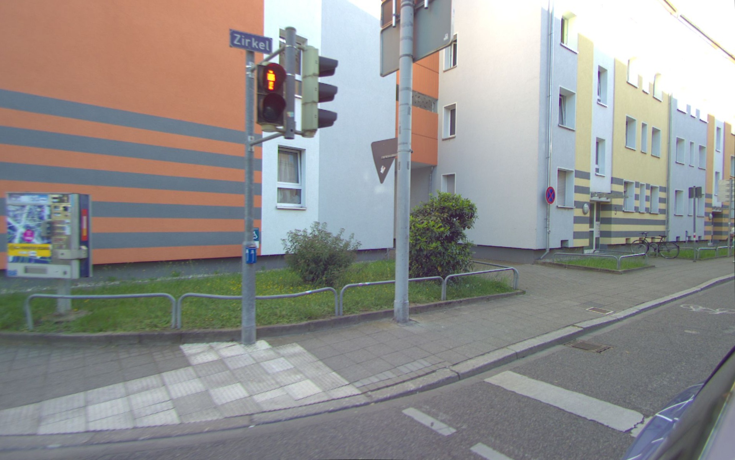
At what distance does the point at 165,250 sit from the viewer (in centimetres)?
784

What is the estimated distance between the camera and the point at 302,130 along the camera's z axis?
3.95 m

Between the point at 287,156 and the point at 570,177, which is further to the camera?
the point at 570,177

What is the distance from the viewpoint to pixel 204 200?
8323mm

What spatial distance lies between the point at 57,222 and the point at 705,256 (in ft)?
68.8

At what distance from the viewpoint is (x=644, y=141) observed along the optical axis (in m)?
17.8

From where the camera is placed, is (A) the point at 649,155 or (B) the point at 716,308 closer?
(B) the point at 716,308

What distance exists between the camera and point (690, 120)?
21.1m

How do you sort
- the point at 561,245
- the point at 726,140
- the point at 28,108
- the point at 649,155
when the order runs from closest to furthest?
the point at 28,108, the point at 561,245, the point at 649,155, the point at 726,140

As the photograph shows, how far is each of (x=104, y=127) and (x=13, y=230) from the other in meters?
3.06

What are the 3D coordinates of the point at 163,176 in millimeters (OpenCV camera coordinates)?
(-4061, -964, 7763)

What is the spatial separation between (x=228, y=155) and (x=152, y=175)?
164 centimetres

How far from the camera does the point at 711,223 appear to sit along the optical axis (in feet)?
76.2

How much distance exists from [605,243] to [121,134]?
1772cm

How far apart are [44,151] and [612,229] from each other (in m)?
18.8

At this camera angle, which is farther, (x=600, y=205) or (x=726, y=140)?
(x=726, y=140)

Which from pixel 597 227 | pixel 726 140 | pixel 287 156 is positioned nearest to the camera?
pixel 287 156

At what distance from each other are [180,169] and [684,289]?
11.8 metres

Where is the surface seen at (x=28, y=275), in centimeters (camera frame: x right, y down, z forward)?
(-409, 58, 465)

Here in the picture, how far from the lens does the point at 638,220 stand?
1751 centimetres

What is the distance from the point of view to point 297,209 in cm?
987

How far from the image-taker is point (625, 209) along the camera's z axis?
16.7 metres

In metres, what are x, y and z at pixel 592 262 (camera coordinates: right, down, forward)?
(7.30, 1.12, 12.06)
